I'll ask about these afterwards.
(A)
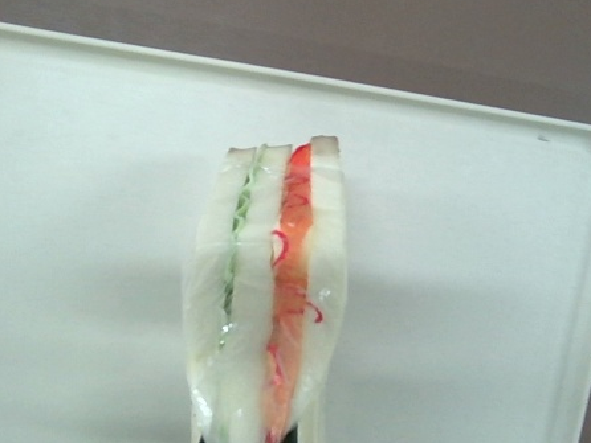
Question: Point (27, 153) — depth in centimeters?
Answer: ~26 cm

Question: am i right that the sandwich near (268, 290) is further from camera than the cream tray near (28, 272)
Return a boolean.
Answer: False

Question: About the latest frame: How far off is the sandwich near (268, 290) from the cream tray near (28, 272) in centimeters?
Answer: ~18 cm

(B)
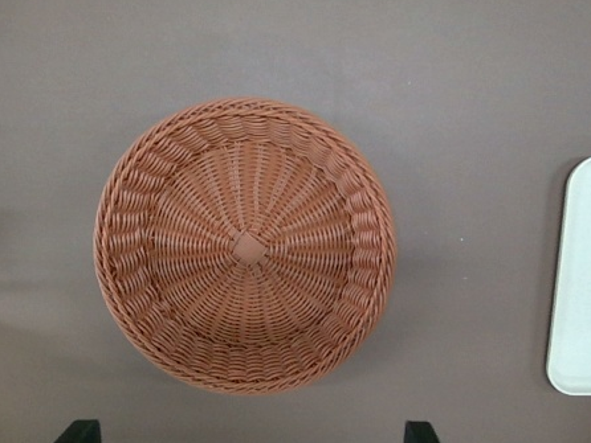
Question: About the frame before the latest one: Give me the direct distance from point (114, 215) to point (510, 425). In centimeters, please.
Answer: ~26 cm

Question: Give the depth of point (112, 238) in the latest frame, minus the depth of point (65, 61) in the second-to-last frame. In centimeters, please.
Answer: 25 cm

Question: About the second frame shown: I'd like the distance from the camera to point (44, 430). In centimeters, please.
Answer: ~58 cm

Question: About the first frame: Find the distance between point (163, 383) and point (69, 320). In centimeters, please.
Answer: ~6 cm

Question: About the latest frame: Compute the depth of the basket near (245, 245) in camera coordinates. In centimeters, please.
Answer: ~54 cm

